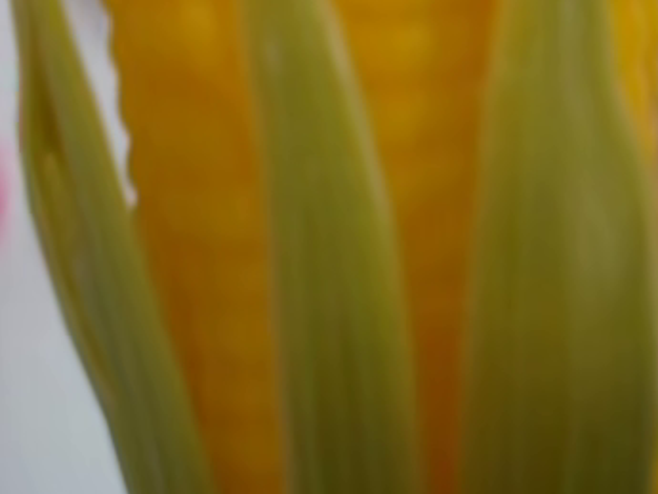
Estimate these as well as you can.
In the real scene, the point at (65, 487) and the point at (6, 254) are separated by 7.2 centimeters, point to point.
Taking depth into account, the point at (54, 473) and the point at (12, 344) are 4.1 centimeters apart.
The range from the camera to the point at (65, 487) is 35.5 centimeters.
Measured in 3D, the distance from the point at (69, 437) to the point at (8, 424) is 1.9 centimeters.
